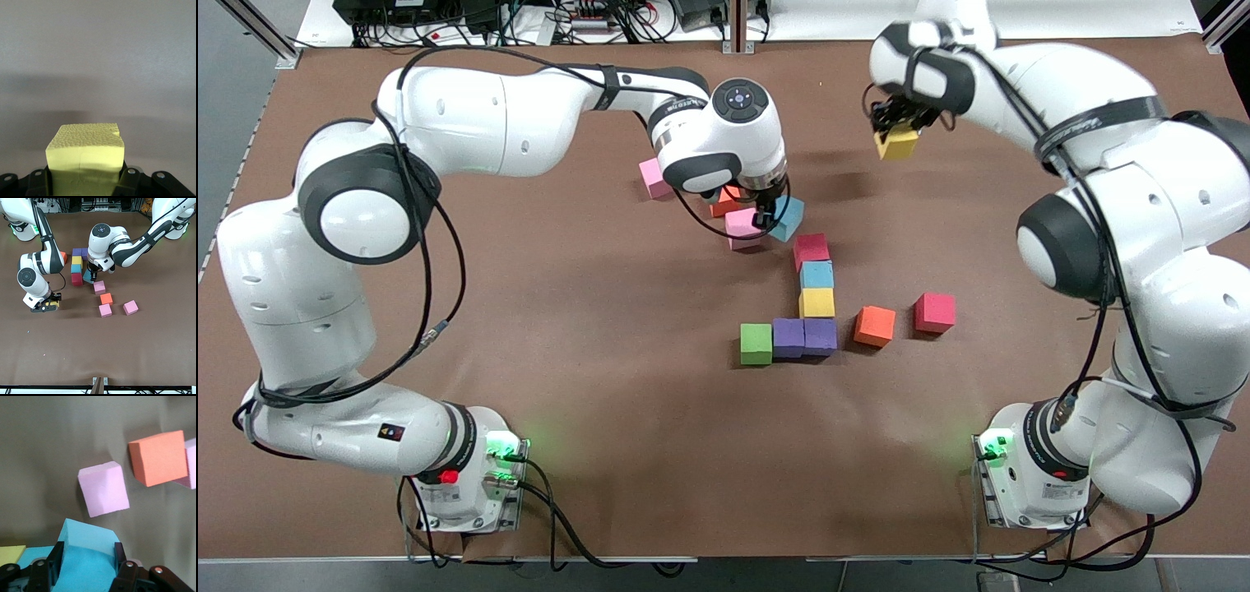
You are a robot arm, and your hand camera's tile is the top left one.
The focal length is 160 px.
Operator: How far does the yellow block at <85, 153> sit from the spot at pixel <21, 179>? No need to be exact.
Robot: roughly 0.05 metres
Operator: From the camera, how far is the yellow block at <85, 153>? No need to be exact.
Robot: roughly 0.11 metres
Operator: Is it the spot at pixel <83, 89> or the spot at pixel <21, 179> that's farther from the camera?
Robot: the spot at pixel <83, 89>
Operator: From where this photo was taken, how far away is the spot at pixel <31, 177>? No need to be exact.
Robot: roughly 0.11 metres
Operator: Need depth of the spot at pixel <18, 16> from the camera. No need to be exact.
Robot: roughly 0.24 metres
Operator: Measure the spot at pixel <18, 16> to the spot at pixel <189, 168>, straight line. No need to be exact.
Robot: roughly 0.37 metres
Operator: How far is it from the spot at pixel <83, 89> over to the spot at pixel <4, 76>? No need to be exact.
Robot: roughly 0.13 metres
